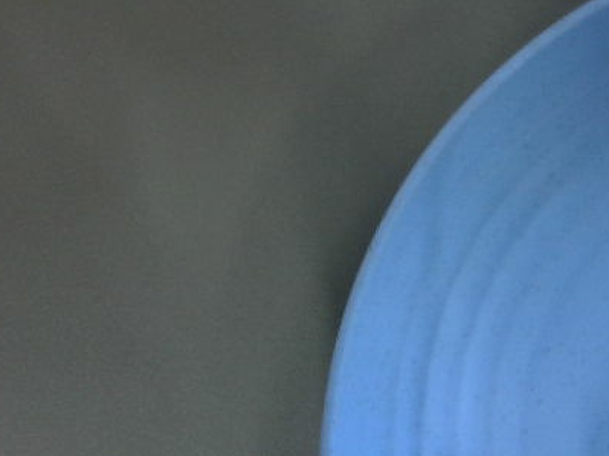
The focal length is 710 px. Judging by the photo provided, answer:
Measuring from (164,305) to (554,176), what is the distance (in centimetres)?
9.9

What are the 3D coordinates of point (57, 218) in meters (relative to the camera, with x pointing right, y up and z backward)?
(-0.061, 0.002, -0.183)

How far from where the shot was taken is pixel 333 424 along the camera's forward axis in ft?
0.509

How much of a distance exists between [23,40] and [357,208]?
9.4cm

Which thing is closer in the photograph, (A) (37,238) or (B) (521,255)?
(B) (521,255)

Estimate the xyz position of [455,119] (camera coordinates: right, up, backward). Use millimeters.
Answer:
(31, 22, -144)

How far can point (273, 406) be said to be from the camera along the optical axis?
0.178 metres

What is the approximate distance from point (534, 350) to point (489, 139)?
52mm

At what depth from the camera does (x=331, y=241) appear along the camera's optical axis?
0.175 metres

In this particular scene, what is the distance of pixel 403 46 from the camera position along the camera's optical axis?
0.171m

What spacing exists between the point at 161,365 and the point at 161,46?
0.079 metres

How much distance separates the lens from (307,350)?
0.579 feet

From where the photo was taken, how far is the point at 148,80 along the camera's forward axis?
0.588 ft

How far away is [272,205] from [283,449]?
0.196 ft

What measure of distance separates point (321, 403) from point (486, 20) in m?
0.102

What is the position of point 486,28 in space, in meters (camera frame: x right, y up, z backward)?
(0.044, 0.049, -0.168)

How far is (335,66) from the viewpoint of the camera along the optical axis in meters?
0.173

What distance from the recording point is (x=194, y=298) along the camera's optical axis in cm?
17.9

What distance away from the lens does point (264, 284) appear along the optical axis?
17.7 cm
